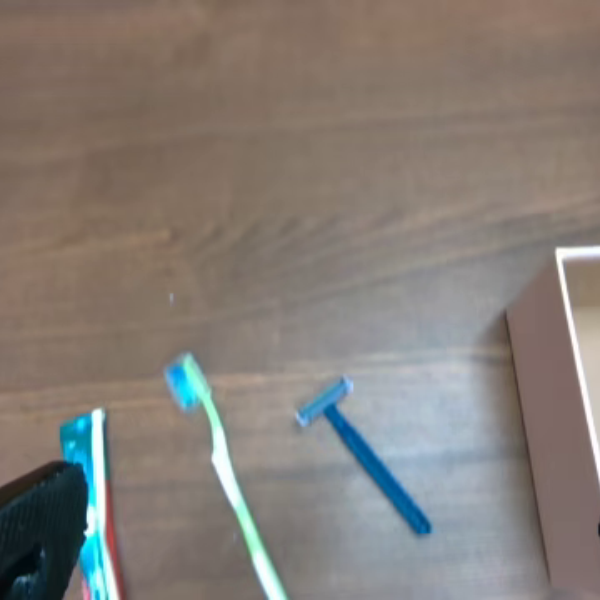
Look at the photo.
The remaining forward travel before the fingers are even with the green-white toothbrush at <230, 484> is 19.9 cm.
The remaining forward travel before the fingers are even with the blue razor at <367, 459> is 21.1 cm.
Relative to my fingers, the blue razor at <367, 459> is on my right.
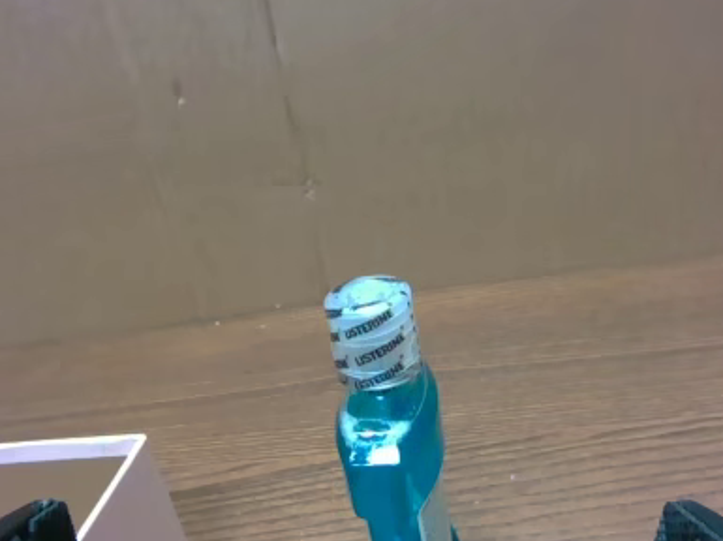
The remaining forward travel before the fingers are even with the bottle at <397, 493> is 9.1 cm.
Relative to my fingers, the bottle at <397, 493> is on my right.
